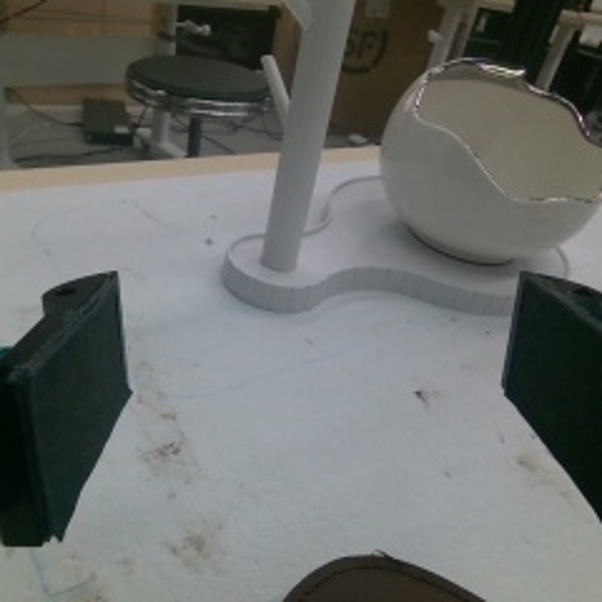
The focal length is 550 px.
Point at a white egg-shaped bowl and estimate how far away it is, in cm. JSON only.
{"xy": [487, 199], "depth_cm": 29.4}
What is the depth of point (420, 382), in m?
0.260
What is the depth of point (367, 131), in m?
2.747
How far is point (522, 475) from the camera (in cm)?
22.3
